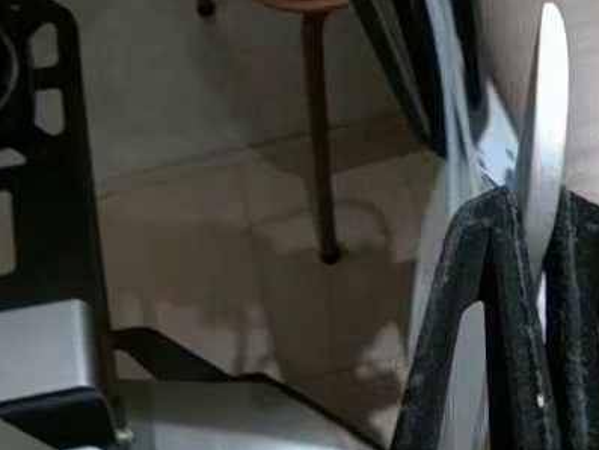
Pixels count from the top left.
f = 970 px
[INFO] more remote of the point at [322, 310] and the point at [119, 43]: the point at [119, 43]
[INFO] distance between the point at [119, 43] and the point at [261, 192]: 1 ft
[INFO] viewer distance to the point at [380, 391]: 4 ft
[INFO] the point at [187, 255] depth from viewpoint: 4 ft
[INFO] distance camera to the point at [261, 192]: 4 ft
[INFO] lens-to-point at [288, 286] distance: 4 ft
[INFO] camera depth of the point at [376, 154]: 4 ft
